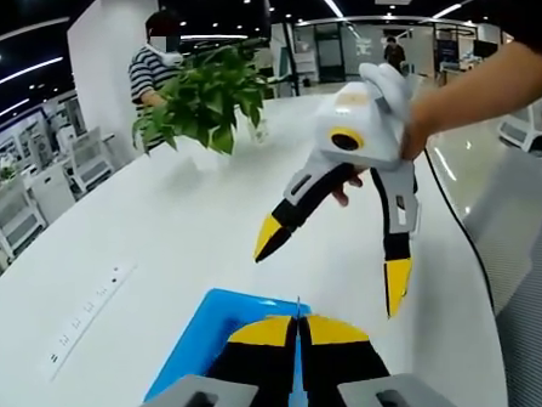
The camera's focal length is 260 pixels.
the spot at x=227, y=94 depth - 23 in
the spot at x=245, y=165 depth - 29 in
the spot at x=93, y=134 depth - 88 in
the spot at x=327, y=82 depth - 221 in
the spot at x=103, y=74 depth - 92 in
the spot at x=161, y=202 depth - 25 in
